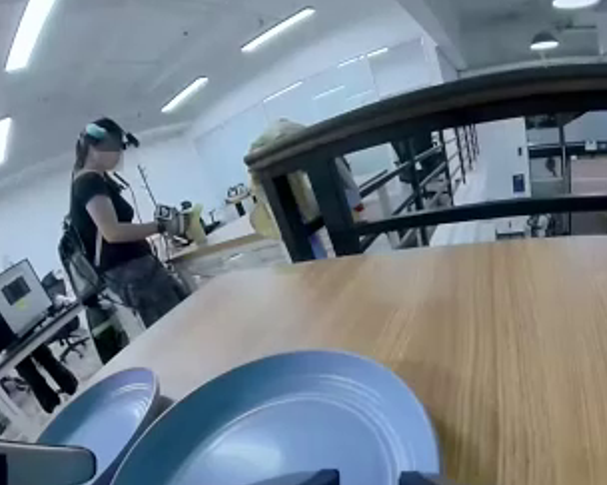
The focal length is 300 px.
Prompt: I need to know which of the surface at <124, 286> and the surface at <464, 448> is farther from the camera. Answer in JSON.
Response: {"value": "surface at <124, 286>"}

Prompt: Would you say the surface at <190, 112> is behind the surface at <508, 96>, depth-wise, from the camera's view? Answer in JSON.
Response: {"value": true}

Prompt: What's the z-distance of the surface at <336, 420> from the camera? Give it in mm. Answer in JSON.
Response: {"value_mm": 201}

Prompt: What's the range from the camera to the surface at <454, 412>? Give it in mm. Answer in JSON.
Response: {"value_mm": 176}

